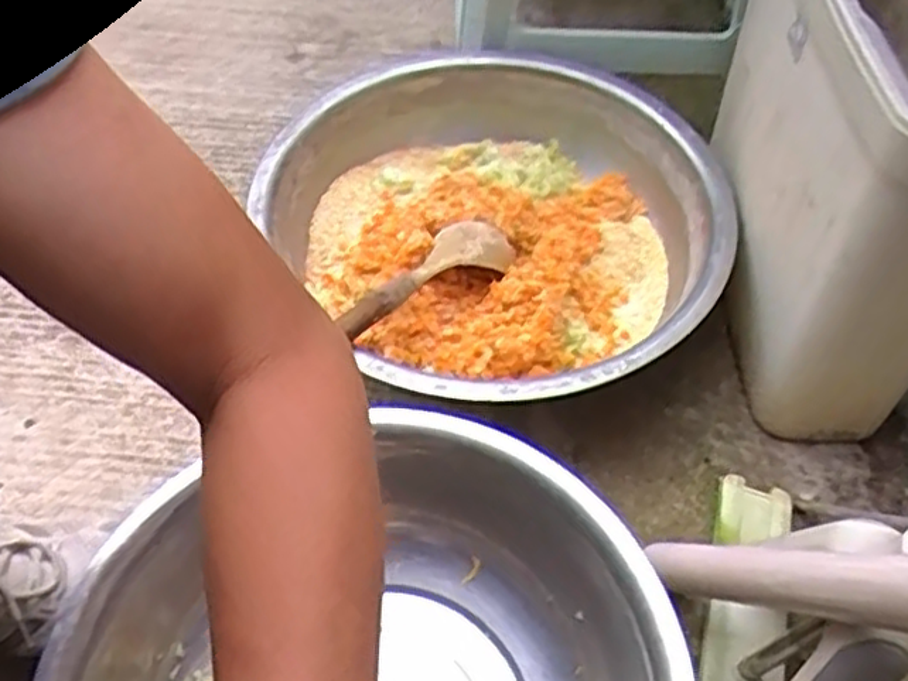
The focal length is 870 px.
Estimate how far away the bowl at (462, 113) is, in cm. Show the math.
Edge pixels: (252, 219), (739, 222)
True size ≈ 42.8 cm
Size in pixels = √((739 − 252)² + (222 − 219)²) = 487 px
Depth = focal length × true size ÷ size in pixels = 870 × 42.8 ÷ 487 = 76.5 cm
